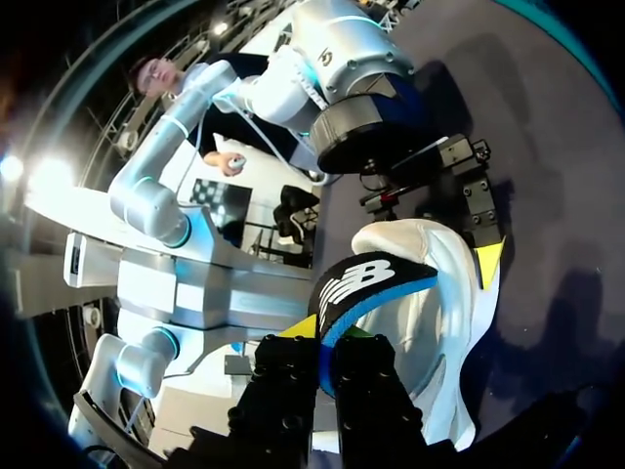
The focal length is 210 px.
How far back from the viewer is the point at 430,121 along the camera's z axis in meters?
0.122

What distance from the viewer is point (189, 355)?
0.509 metres

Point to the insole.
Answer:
[365,278]

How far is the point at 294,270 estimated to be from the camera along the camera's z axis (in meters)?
0.893

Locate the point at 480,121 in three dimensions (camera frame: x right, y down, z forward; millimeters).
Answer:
(171, -131, 150)

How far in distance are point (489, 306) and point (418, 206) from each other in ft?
0.496

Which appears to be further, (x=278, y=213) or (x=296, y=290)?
(x=278, y=213)

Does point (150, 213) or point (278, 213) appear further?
point (278, 213)

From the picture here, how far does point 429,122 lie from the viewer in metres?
0.120

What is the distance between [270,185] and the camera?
299.1cm

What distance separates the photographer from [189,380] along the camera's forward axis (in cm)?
175.0

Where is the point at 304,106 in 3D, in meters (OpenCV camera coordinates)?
(-0.028, -0.171, 0.224)

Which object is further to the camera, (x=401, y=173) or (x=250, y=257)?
(x=250, y=257)

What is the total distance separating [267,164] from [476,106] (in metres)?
3.227

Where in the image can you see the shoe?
(431, 302)

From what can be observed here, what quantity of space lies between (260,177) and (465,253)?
317.1 centimetres

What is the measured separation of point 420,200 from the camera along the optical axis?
234 millimetres

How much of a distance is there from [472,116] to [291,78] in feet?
0.714

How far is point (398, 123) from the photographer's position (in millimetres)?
99
